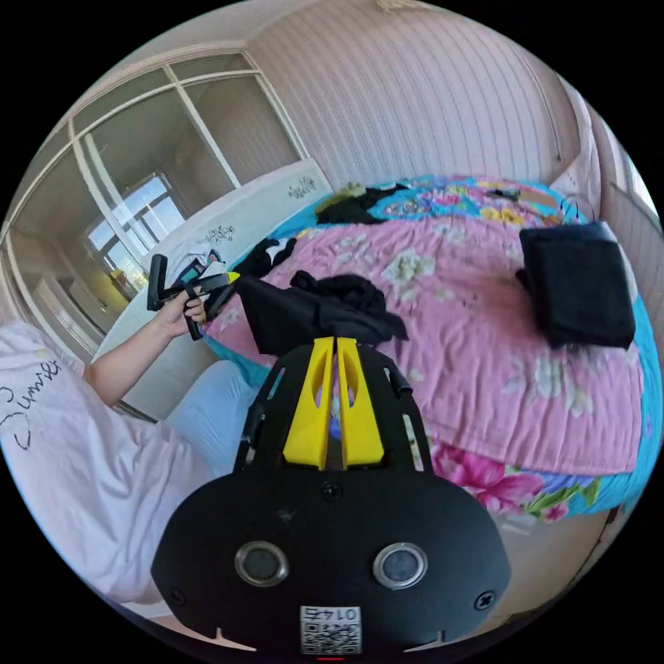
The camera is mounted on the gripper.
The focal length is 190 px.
**Find the depth of the point at (x=435, y=266). (Unit: centimeters) Roughly is fine.**
Maybe 53 centimetres.

**From where this photo was taken, how far away is the point at (x=374, y=220)? (Unit: centimeters) Roughly is fine.**
It's 90 centimetres away.

**How far from the camera would you say the point at (x=433, y=493) is? (Unit: centimeters) Roughly is fine.**
The point at (x=433, y=493) sits about 4 centimetres away.

**What's the range from the camera to the point at (x=390, y=415)? (Unit: centimeters) Roughly is fine.**
It's about 7 centimetres away.

**Camera distance of the point at (x=366, y=362)? (Unit: centimeters) Roughly is fine.**
I'd estimate 10 centimetres.

